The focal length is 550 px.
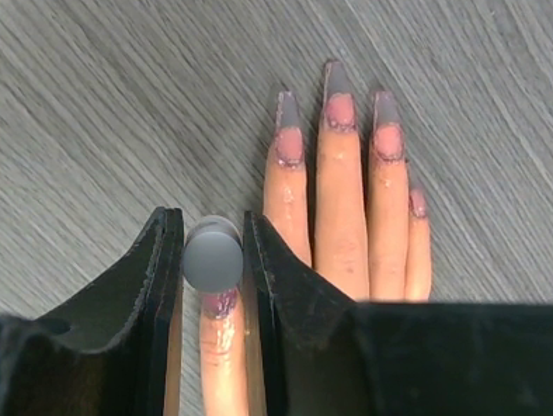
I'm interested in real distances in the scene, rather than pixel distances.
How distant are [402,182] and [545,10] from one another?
7.9 cm

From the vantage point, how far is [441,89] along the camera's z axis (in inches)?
7.76

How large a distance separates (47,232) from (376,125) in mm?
118

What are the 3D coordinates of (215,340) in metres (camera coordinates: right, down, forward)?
(-0.021, 0.045, 0.193)

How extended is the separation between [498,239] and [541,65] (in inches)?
2.70

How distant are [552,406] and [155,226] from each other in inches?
4.22

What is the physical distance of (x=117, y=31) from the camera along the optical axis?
0.538 ft

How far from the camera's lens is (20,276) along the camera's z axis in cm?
18.7

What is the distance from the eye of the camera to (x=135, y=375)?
0.206 ft

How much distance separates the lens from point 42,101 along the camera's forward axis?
167mm

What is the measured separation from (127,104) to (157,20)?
29mm

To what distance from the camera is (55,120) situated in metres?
0.170

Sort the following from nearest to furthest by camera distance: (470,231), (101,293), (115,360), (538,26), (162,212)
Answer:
(115,360) < (101,293) < (162,212) < (538,26) < (470,231)

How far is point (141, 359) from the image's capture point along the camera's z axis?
67mm

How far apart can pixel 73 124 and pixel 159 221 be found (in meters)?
0.060

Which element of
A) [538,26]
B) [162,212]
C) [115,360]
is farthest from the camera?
[538,26]

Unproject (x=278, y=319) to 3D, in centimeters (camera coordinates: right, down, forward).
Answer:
(0.0, 1.6, 8.0)

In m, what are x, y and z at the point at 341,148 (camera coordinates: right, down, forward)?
(0.021, -0.020, 0.181)

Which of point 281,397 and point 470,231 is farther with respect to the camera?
point 470,231

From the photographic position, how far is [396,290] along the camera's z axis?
0.201 meters

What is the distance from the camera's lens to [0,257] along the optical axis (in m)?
0.182

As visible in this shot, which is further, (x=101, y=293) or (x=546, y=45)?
(x=546, y=45)

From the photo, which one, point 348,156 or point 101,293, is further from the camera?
point 348,156
